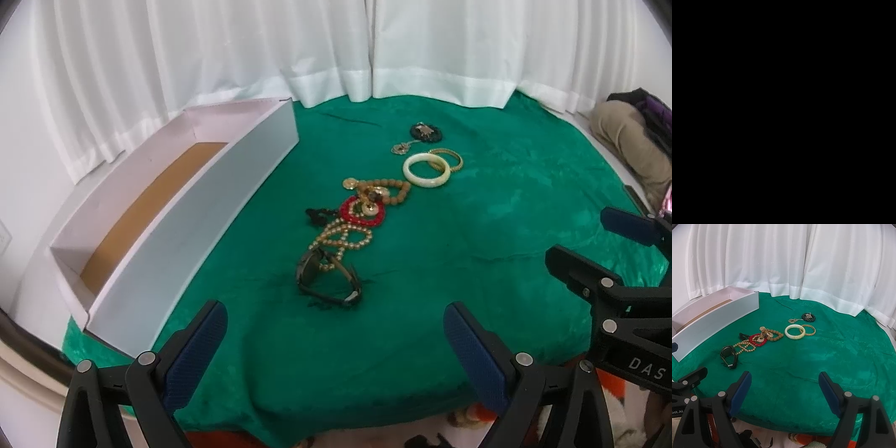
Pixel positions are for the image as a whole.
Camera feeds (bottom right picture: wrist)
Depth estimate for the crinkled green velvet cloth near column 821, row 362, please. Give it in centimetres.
About 27.2 cm.
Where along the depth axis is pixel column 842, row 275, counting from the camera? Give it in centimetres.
About 49.3 cm.
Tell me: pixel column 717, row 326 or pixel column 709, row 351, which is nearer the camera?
Pixel column 709, row 351.
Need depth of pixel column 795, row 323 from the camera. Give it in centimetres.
About 42.5 cm.
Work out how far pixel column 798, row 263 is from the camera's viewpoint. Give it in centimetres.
About 54.3 cm.
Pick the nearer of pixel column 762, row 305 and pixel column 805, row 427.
Pixel column 805, row 427.
